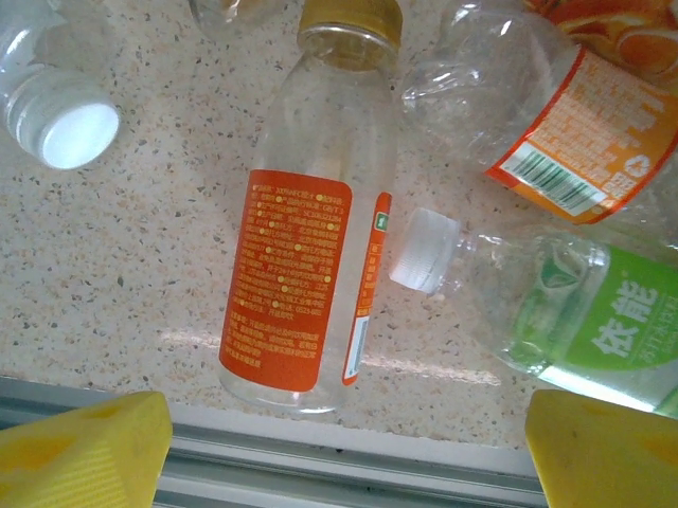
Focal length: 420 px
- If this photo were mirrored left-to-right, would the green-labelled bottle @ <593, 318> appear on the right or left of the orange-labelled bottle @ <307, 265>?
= left
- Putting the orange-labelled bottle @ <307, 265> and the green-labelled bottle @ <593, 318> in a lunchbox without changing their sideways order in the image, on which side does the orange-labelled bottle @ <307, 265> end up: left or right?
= left
